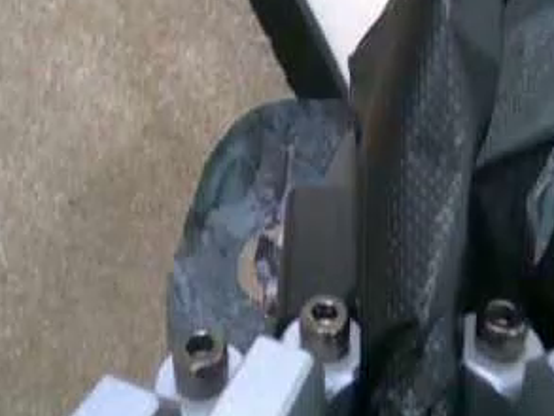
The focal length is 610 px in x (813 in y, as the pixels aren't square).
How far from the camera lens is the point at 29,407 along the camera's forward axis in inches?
13.77

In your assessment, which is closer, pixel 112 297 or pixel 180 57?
pixel 112 297

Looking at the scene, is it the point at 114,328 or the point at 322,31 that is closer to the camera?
the point at 114,328

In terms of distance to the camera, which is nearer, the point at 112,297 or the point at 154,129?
the point at 112,297

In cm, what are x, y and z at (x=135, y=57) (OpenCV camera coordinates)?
(-10.2, -8.2, 45.1)

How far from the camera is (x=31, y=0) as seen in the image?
407 mm

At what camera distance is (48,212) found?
0.384 m

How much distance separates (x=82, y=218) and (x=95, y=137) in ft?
0.147

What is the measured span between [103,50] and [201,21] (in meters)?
0.095

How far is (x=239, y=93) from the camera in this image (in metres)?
0.515

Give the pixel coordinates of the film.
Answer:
(411, 278)

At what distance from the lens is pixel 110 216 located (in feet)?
1.350

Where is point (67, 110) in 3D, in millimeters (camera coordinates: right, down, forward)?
(-136, -48, 407)

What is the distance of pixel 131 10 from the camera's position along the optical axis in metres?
0.458

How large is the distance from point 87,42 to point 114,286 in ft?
0.421

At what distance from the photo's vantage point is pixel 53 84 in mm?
405

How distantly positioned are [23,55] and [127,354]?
0.511 ft

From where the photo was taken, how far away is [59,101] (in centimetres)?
40.6
